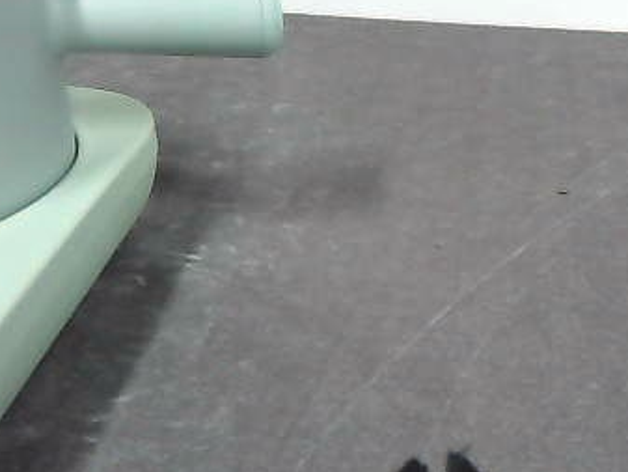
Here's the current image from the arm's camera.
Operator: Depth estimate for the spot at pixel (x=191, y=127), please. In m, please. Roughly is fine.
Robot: 0.52 metres.
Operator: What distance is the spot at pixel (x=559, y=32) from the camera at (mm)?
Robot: 684 millimetres.
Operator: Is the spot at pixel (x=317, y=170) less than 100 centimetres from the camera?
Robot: Yes.
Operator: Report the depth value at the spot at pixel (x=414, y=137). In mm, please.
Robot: 507 millimetres.
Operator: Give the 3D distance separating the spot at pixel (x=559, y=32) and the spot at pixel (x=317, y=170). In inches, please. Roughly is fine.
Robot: 13 inches.
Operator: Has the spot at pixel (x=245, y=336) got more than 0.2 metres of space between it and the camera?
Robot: Yes.
